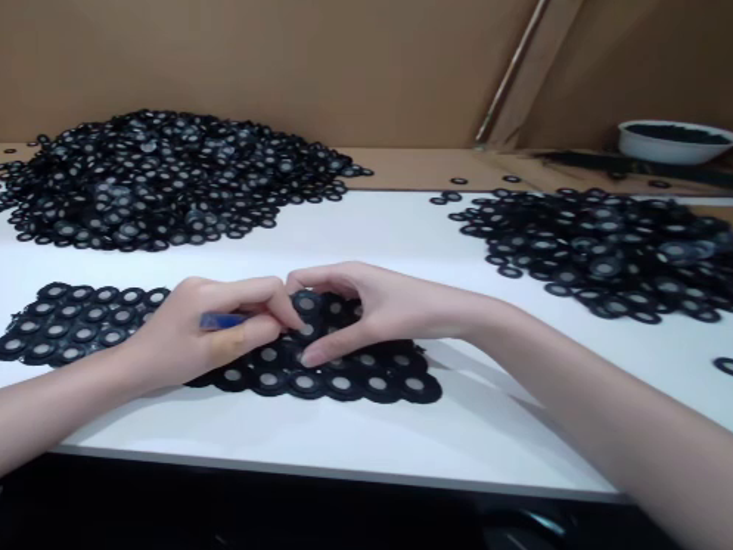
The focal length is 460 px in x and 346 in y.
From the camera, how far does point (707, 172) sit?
73.9cm

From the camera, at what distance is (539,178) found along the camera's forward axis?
2.208ft

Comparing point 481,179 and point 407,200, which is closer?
point 407,200

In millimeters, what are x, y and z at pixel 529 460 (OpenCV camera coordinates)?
(74, 125, 308)

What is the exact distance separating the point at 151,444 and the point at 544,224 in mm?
421

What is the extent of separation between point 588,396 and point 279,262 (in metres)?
0.236

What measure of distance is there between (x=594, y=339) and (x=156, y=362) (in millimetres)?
310

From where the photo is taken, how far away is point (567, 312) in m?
0.444

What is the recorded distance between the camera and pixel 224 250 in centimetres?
43.0

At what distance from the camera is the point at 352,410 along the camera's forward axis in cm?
30.8

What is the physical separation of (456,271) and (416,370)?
0.158 m

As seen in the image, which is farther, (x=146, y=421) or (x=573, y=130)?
(x=573, y=130)

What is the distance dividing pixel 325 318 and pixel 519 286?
194mm

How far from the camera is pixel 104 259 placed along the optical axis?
1.243 ft

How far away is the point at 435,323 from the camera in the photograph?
1.012 ft

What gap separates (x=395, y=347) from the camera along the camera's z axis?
1.185ft

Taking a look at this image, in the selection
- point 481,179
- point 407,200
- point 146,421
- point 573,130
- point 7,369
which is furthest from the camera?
point 573,130

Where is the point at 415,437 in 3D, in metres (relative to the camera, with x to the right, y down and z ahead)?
(0.021, 0.117, 0.302)

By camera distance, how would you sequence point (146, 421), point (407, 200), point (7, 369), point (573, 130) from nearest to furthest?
point (146, 421) < point (7, 369) < point (407, 200) < point (573, 130)

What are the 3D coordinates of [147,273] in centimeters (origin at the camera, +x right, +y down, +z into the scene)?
(-18.1, 0.2, 36.9)

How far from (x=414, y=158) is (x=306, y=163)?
181mm

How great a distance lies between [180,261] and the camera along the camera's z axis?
0.397 meters

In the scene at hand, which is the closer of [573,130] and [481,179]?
[481,179]
